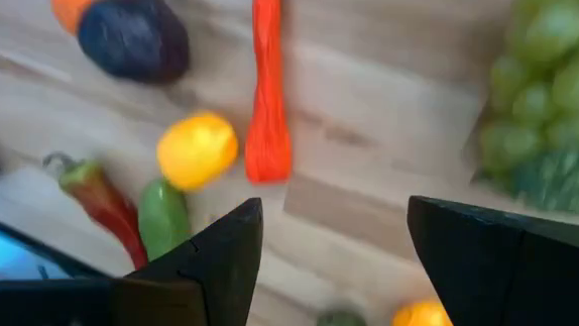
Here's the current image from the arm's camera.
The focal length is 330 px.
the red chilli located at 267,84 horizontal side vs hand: left
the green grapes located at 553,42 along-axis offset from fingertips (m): 0.032
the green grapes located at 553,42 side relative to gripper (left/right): right
